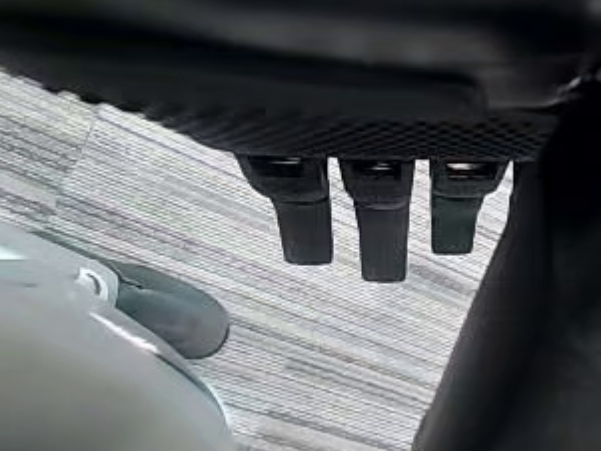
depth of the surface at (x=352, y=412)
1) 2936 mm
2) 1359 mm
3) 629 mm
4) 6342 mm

3)

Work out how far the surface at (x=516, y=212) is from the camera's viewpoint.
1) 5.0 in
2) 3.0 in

2)

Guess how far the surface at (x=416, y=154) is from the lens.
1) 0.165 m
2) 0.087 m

2)

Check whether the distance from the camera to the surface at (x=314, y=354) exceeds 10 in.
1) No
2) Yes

2)

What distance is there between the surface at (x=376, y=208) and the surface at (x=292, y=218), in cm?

1.9 cm.

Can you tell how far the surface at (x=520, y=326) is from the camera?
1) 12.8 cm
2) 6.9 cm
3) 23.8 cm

2)

